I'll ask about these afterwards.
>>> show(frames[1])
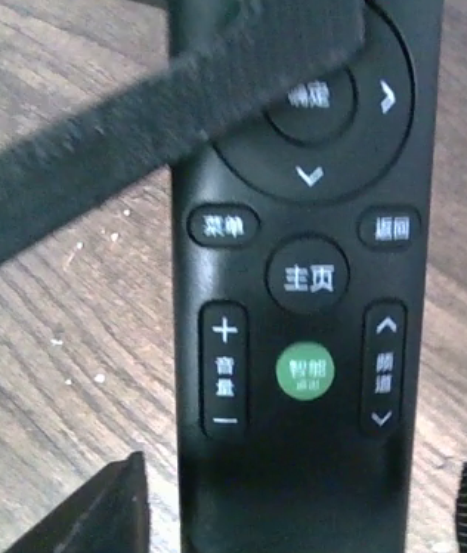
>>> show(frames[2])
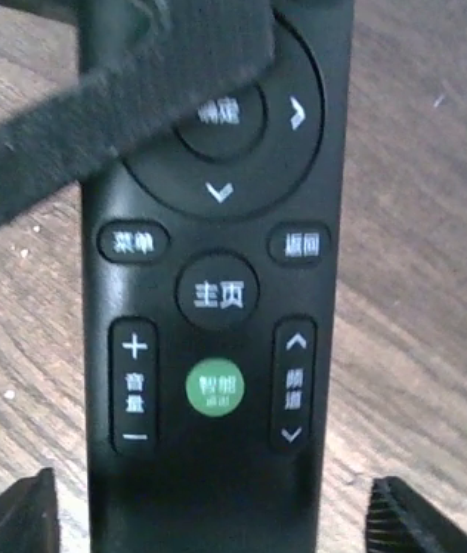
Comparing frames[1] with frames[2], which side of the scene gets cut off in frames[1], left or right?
Right
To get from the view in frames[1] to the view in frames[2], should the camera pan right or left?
Right
